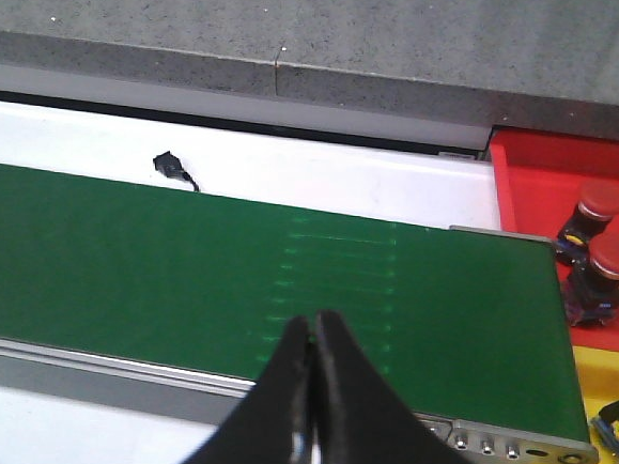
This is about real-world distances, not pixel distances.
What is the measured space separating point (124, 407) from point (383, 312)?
19.0 cm

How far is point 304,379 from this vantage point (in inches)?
3.42

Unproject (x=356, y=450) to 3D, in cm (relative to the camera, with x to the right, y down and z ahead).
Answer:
(0.6, 2.7, 6.7)

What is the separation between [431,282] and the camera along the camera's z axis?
0.365 meters

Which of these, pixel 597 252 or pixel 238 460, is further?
pixel 597 252

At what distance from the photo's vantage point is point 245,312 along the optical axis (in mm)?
344

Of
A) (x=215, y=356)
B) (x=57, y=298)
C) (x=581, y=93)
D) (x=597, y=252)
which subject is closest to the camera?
(x=215, y=356)

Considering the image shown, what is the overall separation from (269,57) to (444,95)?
0.569 feet

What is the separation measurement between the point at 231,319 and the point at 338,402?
0.881 feet

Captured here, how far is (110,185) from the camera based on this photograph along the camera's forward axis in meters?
0.418

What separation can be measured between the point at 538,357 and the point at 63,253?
322 mm

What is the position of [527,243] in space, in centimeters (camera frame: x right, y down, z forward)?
(16.0, 0.8, 39.0)

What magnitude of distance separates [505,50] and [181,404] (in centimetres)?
45.0

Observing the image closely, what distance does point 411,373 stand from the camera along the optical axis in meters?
0.319

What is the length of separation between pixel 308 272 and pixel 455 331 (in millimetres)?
104

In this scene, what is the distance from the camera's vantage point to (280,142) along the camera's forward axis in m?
0.576

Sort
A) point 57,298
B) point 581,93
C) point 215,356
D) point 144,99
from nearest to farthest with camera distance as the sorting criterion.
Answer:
1. point 215,356
2. point 57,298
3. point 581,93
4. point 144,99

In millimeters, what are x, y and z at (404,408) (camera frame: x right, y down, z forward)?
(14, 25, 77)

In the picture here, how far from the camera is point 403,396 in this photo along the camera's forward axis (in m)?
0.310

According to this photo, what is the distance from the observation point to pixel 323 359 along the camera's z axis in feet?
0.302

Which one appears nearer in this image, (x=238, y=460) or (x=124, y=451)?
(x=238, y=460)

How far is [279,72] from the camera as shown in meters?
0.514

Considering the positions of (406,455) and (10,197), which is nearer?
(406,455)
